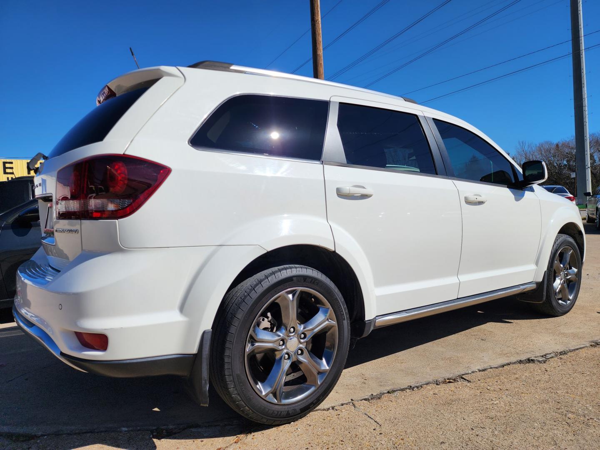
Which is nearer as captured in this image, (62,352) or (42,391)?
(62,352)

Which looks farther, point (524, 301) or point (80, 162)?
point (524, 301)

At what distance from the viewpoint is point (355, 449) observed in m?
2.12

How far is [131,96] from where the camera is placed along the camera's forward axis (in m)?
2.29

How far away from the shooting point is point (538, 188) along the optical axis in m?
4.20

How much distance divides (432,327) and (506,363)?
1.01 m

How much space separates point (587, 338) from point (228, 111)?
11.1ft

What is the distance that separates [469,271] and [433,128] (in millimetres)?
1112

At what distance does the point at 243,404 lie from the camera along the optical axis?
217 centimetres

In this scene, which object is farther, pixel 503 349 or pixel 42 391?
pixel 503 349

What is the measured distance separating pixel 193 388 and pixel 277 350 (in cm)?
45

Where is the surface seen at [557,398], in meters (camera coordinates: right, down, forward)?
(1.50, 1.01, 2.61)

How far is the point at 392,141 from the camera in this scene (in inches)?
123

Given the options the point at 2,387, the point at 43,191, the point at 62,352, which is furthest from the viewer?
the point at 2,387

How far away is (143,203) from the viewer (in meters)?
1.94

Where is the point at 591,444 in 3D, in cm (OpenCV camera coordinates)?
(137, 104, 211)

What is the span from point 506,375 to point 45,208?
119 inches

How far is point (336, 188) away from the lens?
2535 millimetres

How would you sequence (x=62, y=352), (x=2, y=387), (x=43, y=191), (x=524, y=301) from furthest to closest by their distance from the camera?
1. (x=524, y=301)
2. (x=2, y=387)
3. (x=43, y=191)
4. (x=62, y=352)

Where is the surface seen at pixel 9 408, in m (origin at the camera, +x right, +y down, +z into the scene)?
(-1.72, 1.09, 2.66)

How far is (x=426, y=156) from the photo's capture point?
10.7 feet

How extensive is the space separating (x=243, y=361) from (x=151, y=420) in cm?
75

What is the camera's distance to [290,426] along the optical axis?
2373 millimetres
